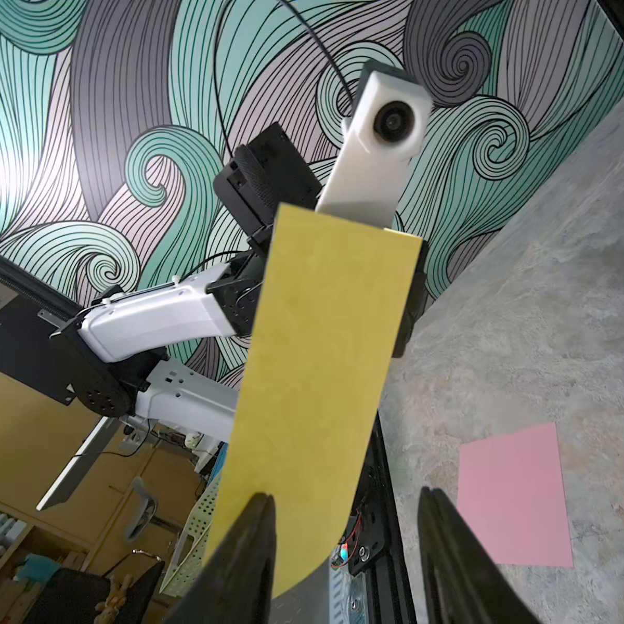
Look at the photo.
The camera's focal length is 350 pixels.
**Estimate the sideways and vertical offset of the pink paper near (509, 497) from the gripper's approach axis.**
Go 166 millimetres right and 224 millimetres down.

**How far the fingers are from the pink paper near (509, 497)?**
Looks like 327 millimetres.

